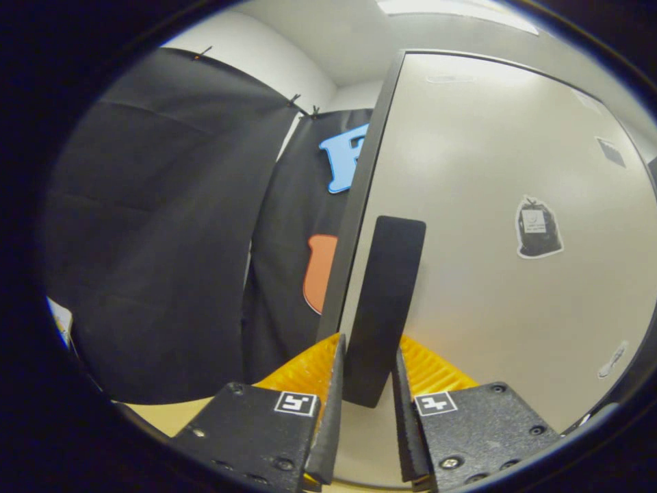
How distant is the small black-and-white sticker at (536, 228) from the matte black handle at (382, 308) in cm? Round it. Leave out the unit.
12

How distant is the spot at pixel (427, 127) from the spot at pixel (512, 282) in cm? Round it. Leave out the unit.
15

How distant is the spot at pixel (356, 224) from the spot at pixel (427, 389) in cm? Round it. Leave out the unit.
12

